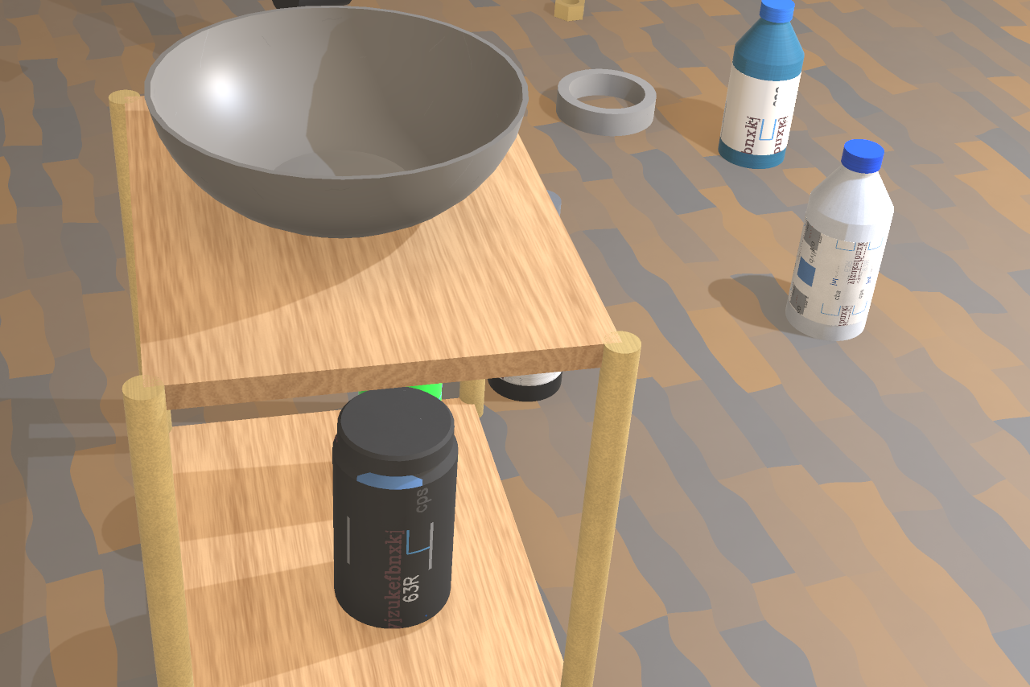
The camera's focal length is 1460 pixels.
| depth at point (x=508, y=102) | 0.779 meters |
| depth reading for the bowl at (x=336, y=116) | 0.830 meters |
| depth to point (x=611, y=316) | 1.177 meters |
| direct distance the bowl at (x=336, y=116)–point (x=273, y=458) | 0.270 meters |
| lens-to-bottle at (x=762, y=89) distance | 1.341 meters |
